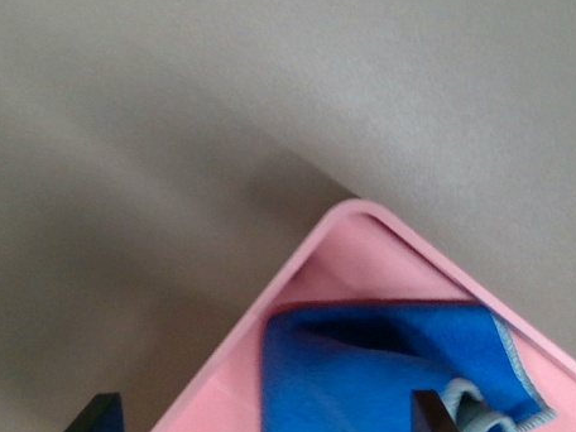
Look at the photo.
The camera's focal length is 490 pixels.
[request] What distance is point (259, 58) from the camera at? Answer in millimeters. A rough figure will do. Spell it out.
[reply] Two hundred fifty-seven millimetres.
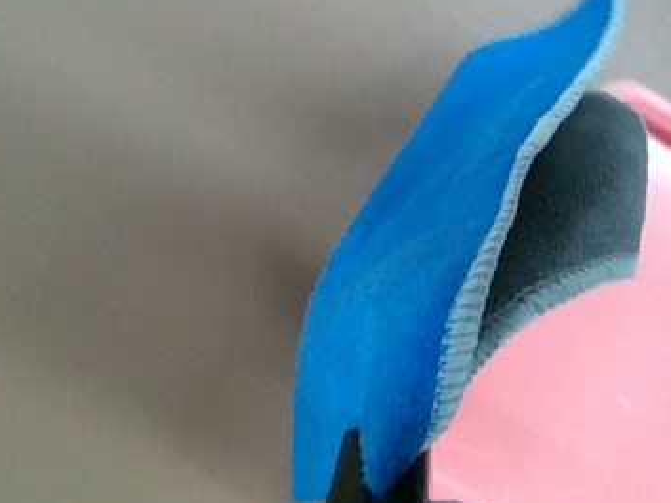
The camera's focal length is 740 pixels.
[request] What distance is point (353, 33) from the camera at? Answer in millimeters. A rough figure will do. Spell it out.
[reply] Four hundred twenty-four millimetres.
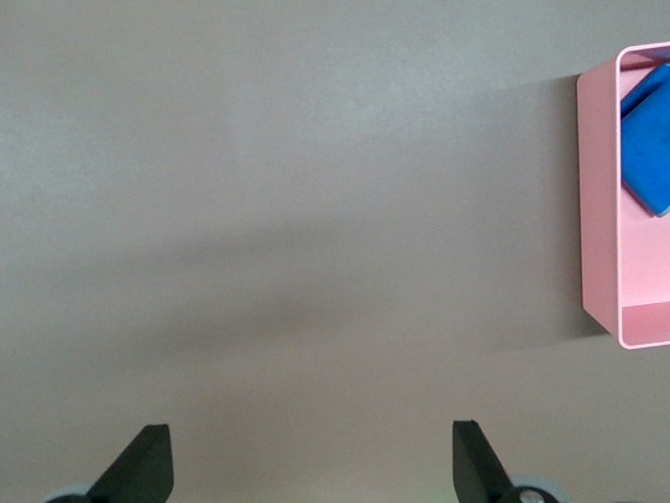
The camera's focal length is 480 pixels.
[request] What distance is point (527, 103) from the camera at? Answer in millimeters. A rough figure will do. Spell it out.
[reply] Five hundred sixty-nine millimetres.
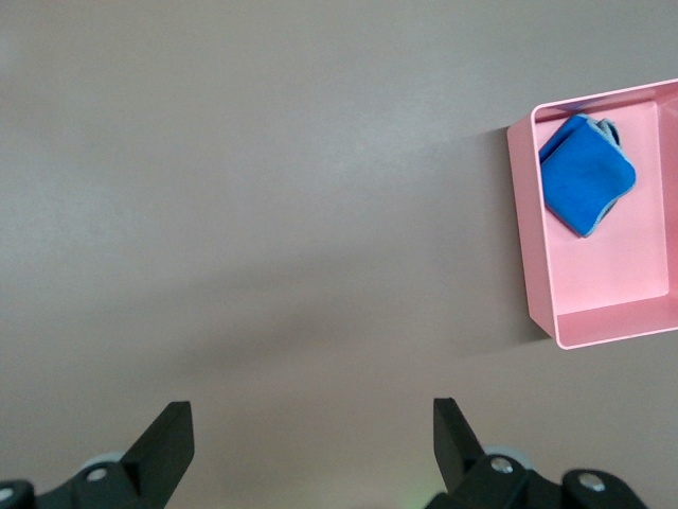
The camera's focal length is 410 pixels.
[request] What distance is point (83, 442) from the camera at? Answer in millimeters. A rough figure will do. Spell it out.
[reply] Six hundred sixty-seven millimetres.
